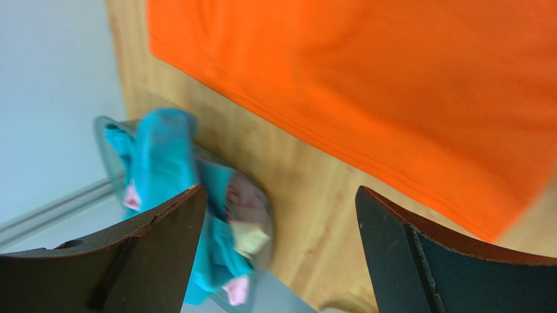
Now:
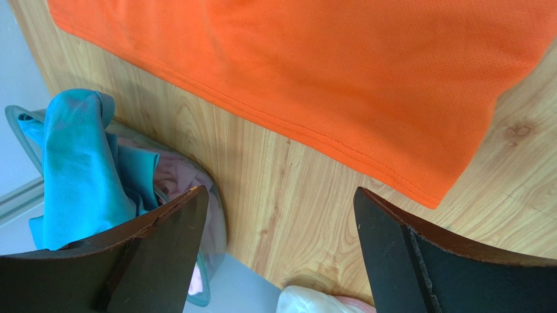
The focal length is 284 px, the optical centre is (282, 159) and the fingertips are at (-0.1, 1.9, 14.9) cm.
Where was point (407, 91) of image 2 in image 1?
[476, 135]
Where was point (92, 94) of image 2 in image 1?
[182, 113]
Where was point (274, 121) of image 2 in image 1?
[340, 150]
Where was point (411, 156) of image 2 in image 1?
[473, 192]
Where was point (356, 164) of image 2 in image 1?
[416, 194]
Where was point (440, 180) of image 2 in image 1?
[500, 217]
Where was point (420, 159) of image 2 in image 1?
[482, 196]
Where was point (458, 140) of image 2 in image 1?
[523, 182]
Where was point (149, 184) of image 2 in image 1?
[220, 196]
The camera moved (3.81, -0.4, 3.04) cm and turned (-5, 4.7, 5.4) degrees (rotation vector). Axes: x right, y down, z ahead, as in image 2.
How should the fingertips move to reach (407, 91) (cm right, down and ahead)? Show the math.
Same point in image 1: (476, 135)
Lens distortion: small
With the camera's turn undone = (476, 135) rotated by (5, -4.7, -5.4) degrees = (442, 95)
Disparity in x = 442 - 407 = 35 px
Pixels from centre = 442 - 282 = 160 px
Depth = (focal length · move right - pixels from centre · move ahead) / disparity = (284 · 3.81 - 160 · 3.04) / 35 = (1082.04 - 486.4) / 35 = 595.64 / 35 = 17.0 cm
Right of the camera = (x - centre x) · depth / focal length = (407 - 282) · 17.0 / 284 = 7.5 cm
Down from the camera = (y - centre y) · depth / focal length = (91 - 159) · 17.0 / 284 = -4.1 cm
From the fingertips = (right, down, depth) - fingertips = (7.5, -4.1, 17.0) - (-0.1, 1.9, 14.9) = (7.6, -6.0, 2.1) cm
Between the fingers? no
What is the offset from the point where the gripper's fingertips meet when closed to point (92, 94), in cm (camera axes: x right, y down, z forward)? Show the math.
Same point in image 1: (182, 113)
Lens distortion: small
With the camera's turn undone = (182, 113) rotated by (5, -4.7, -5.4) degrees = (148, 96)
Disparity in x = 148 - 92 = 56 px
Pixels from centre = 148 - 282 = -134 px
Depth = (focal length · move right - pixels from centre · move ahead) / disparity = (284 · 3.81 - (-134) · 3.04) / 56 = (1082.04 - (-407.36)) / 56 = 1489.4 / 56 = 26.6 cm
Right of the camera ≈ -18.1 cm
Down from the camera ≈ -6.2 cm
From the fingertips = (right, down, depth) - fingertips = (-18.1, -6.2, 26.6) - (-0.1, 1.9, 14.9) = (-18.0, -8.1, 11.7) cm
Between the fingers? no
